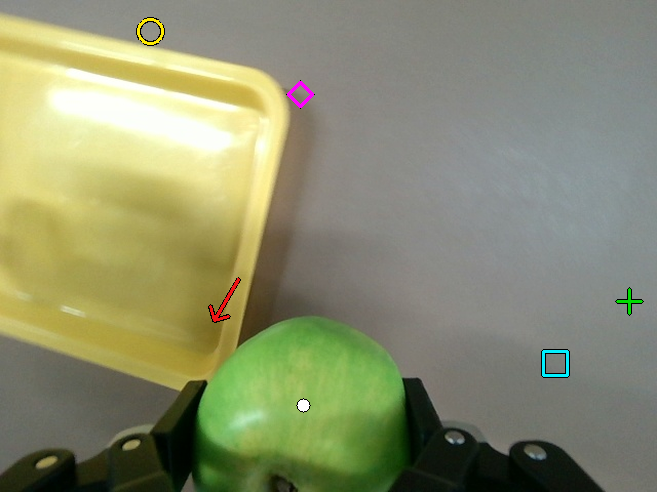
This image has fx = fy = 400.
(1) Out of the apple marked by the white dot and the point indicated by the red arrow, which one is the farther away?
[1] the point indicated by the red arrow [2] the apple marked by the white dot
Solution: 1
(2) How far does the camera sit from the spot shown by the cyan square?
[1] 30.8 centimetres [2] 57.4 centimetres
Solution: 1
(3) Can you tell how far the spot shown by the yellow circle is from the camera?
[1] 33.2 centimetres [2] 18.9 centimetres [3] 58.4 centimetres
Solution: 1
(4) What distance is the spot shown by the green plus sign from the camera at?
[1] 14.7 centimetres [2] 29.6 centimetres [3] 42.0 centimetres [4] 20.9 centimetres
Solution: 2
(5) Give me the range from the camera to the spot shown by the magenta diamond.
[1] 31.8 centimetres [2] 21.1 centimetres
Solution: 1
